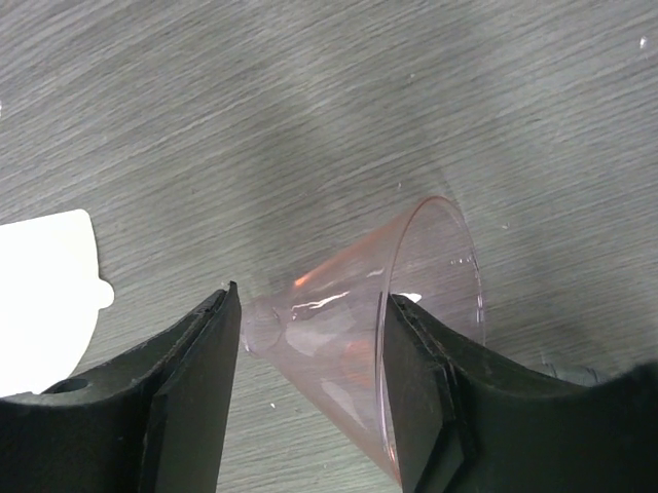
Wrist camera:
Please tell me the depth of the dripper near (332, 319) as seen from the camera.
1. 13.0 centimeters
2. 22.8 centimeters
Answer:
2
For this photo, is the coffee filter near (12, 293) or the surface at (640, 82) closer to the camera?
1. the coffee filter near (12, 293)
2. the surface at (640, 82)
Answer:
2
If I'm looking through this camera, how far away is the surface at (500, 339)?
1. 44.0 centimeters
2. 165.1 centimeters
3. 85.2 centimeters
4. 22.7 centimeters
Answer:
4
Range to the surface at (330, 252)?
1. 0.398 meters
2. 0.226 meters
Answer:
2
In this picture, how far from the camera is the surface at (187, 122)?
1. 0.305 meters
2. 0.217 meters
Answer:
2
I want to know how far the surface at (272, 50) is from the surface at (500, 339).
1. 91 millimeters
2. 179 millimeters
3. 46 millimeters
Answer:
2
